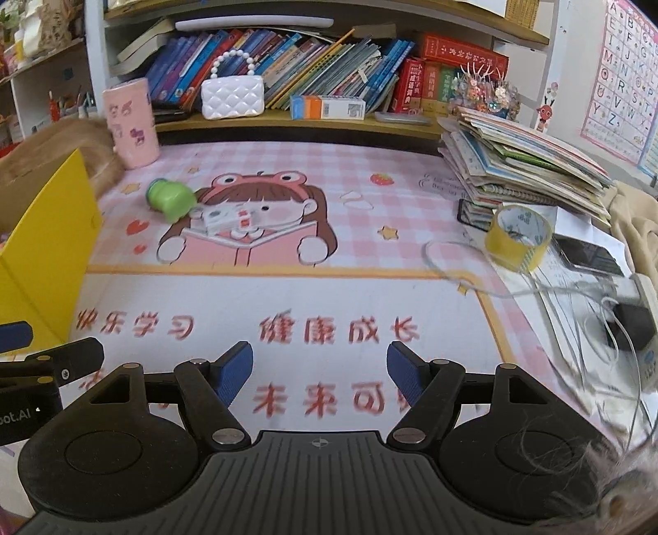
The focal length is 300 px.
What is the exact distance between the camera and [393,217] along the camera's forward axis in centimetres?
38.4

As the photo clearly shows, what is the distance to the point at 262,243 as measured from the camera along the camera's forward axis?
1.094 ft

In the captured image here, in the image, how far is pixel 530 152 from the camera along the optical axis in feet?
1.115

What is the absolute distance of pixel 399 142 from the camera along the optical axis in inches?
22.97

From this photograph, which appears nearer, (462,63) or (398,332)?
(398,332)

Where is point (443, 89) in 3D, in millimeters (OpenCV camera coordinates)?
(295, -432, 586)

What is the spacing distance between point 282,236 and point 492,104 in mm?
545

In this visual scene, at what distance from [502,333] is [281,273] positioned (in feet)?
0.755

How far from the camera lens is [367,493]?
42mm

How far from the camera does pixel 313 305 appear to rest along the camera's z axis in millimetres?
277

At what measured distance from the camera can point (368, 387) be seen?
222mm

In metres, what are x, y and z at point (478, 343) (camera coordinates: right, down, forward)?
(0.149, 0.065, 0.252)

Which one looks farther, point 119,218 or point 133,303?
point 119,218

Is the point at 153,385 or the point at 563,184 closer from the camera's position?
the point at 153,385

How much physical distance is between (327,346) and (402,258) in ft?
0.460

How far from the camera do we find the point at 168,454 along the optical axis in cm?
4.7

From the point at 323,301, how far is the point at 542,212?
1.244 feet

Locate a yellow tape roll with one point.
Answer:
(519, 237)
